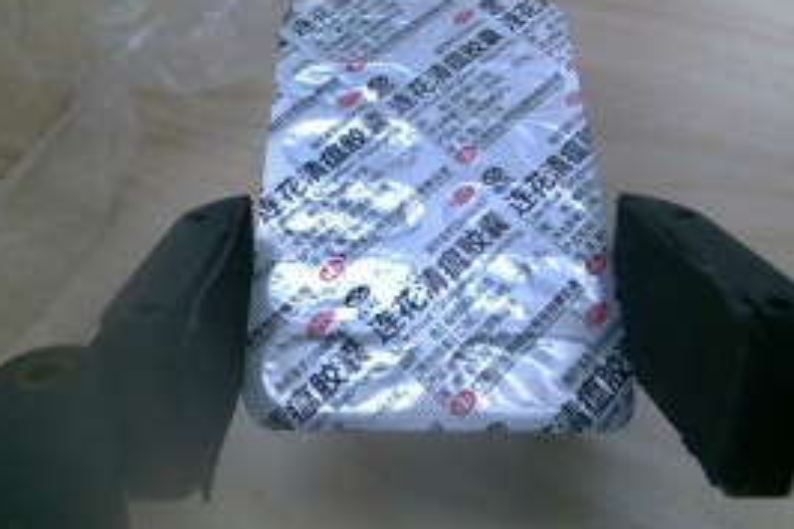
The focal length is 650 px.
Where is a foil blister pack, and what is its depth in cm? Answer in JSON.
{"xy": [437, 321], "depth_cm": 9.0}
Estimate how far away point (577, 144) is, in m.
0.104
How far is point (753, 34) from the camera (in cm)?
18.3
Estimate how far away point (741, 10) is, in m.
0.188
